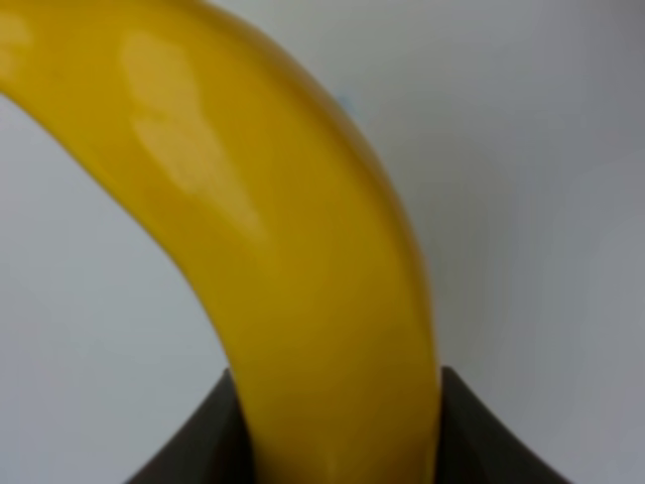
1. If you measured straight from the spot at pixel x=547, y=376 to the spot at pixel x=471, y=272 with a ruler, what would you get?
~1.9 inches.
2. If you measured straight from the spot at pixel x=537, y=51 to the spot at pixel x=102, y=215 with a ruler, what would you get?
~5.1 inches.
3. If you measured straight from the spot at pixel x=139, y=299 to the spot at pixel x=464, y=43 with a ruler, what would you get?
~5.0 inches.
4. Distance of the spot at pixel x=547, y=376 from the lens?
~7.9 inches.
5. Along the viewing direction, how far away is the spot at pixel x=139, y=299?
~8.0 inches.
